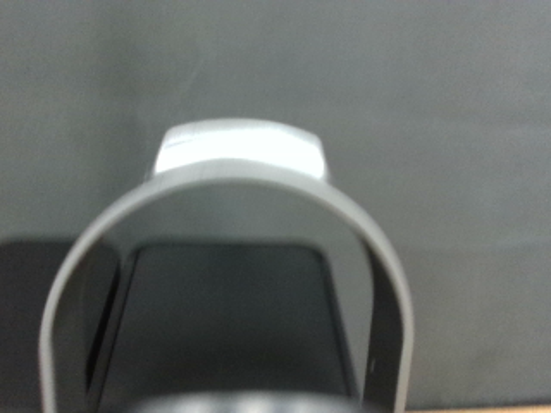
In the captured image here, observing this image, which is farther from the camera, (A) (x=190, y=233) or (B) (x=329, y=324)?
(A) (x=190, y=233)

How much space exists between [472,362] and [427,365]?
54mm

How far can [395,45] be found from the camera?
44.6 cm

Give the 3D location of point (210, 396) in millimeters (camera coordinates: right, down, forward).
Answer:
(-32, 84, 234)

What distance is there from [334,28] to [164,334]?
286mm

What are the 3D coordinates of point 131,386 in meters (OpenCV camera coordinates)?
(-0.067, 0.080, 0.235)

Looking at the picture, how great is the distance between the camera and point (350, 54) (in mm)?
442

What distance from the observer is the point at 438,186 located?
1.654 ft

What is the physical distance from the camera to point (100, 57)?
16.16 inches

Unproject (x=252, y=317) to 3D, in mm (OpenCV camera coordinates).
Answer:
(-17, 58, 275)

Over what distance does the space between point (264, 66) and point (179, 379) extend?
0.271 meters

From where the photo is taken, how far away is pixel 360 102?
46.2 cm

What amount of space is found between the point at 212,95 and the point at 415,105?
18.0 centimetres

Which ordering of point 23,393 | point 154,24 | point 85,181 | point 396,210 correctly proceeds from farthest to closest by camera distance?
point 396,210
point 85,181
point 154,24
point 23,393

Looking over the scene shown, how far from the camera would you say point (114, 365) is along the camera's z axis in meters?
0.243

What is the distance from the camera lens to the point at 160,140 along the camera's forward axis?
0.437m

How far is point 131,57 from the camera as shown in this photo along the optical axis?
411mm

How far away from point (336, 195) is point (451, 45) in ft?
0.536

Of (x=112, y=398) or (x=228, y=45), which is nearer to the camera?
(x=112, y=398)

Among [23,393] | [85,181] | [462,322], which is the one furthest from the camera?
[462,322]

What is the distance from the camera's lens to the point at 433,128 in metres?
0.480

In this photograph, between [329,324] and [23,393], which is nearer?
[23,393]

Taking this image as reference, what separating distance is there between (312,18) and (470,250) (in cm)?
28.3
